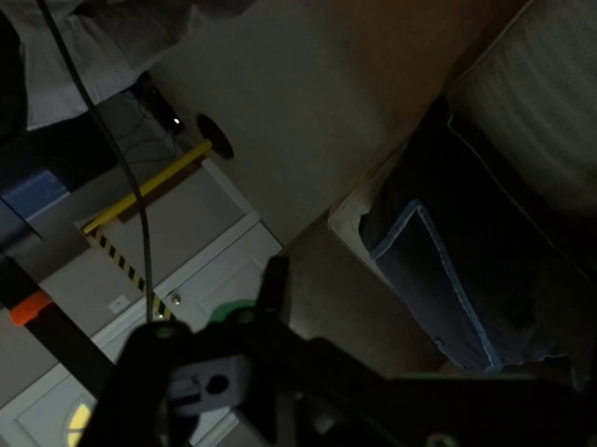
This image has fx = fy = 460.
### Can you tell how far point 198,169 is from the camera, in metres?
3.72

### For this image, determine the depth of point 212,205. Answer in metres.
3.72

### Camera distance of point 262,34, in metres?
1.80

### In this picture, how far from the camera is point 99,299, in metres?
3.36

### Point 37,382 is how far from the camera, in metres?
3.25

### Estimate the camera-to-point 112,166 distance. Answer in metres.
3.41

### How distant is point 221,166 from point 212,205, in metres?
0.34

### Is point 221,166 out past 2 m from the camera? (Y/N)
Y.

